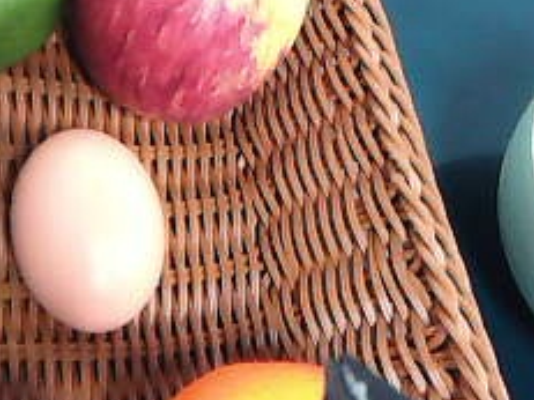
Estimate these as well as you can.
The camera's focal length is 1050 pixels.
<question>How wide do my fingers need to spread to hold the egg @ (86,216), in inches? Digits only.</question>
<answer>1.7</answer>
